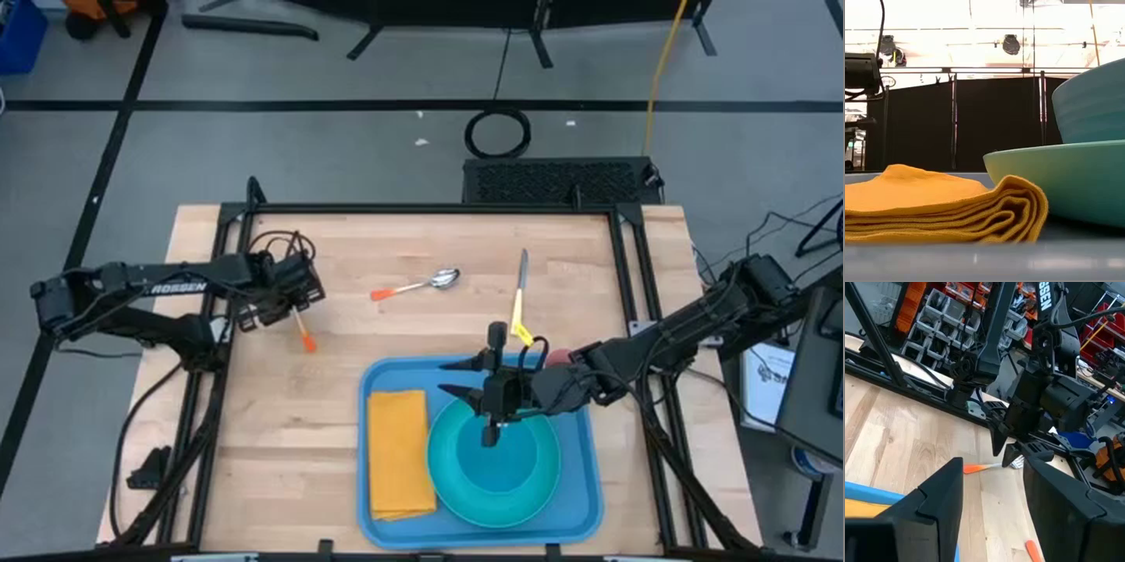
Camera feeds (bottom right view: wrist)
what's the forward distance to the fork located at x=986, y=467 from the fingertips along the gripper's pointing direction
36.2cm.

